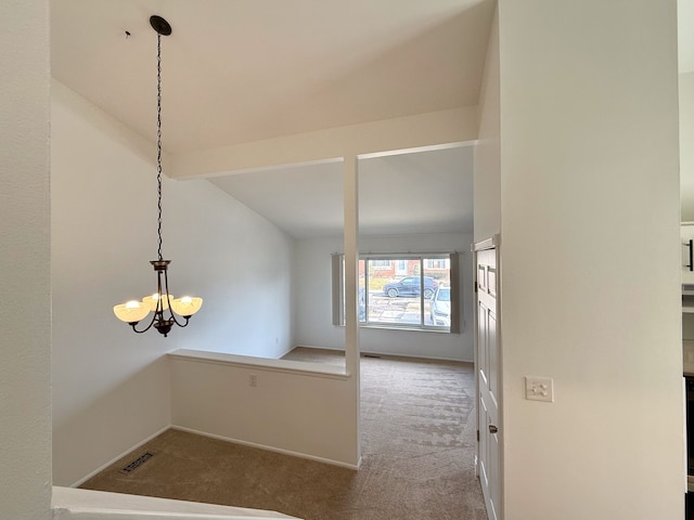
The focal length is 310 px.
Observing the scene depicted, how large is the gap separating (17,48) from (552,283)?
1.79 m

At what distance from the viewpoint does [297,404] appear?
2.78 m

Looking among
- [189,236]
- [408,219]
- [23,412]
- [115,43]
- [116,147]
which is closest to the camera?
[23,412]

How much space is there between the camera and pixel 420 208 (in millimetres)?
4543

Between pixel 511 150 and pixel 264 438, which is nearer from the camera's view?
pixel 511 150

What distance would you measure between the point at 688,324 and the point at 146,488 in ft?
13.2

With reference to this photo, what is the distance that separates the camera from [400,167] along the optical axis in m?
3.48

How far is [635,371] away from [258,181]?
3937 millimetres

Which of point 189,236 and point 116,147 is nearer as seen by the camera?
point 116,147

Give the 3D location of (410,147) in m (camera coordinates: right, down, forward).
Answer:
(0.51, -0.90, 2.46)

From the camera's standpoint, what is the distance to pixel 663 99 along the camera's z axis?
1.35 m

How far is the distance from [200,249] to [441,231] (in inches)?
158

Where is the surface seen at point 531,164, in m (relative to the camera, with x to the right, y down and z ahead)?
(0.88, -0.46, 1.46)

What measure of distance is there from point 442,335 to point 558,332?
438cm

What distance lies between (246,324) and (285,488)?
273 cm

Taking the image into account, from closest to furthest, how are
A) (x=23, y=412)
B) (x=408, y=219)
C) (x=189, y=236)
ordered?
(x=23, y=412), (x=189, y=236), (x=408, y=219)

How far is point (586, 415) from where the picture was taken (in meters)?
1.42

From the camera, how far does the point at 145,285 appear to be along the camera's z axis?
10.1ft

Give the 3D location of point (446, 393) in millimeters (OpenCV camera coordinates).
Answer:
(1350, 1821, 4156)

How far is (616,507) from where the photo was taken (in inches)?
54.1

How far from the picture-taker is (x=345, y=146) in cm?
263

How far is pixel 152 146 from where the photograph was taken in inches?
123
